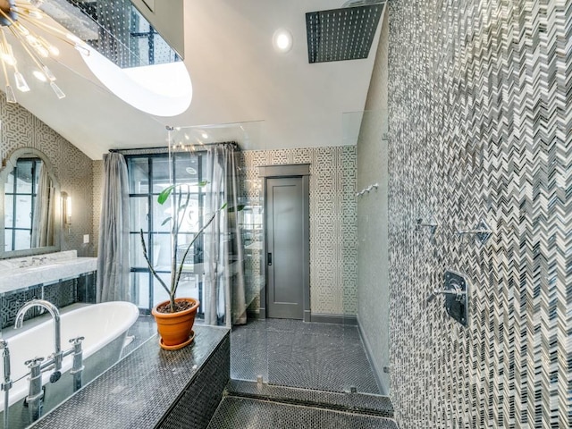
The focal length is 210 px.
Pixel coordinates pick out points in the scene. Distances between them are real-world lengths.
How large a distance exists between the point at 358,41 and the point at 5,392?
314 centimetres

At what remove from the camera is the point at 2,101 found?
1309 millimetres

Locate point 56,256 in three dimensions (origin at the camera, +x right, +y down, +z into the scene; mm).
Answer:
(-1718, 311, 1593)

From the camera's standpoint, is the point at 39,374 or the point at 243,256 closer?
the point at 39,374

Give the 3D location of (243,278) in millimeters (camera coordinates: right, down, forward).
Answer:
(-555, 836, 2781)

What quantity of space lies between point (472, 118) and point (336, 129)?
7.04 feet

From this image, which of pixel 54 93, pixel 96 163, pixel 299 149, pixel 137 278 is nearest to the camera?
pixel 54 93

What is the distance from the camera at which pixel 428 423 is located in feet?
3.26

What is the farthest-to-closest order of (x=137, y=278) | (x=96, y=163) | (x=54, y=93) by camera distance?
1. (x=137, y=278)
2. (x=96, y=163)
3. (x=54, y=93)

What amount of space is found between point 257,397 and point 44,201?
2.16 metres

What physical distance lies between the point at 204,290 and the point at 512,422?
2798mm

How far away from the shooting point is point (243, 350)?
7.16ft

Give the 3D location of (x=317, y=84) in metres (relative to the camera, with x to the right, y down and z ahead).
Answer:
(0.32, -1.33, 2.17)

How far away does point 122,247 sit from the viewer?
2402 millimetres

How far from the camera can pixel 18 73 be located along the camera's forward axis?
48.3 inches

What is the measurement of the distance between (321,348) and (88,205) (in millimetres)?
2732

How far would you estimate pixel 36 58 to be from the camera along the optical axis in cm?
144

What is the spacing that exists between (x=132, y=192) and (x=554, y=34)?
3.17 m

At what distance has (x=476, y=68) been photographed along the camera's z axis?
0.67 meters

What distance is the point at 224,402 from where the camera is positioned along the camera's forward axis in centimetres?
158

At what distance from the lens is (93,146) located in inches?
84.9

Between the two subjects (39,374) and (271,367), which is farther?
(271,367)

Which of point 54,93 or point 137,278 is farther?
point 137,278
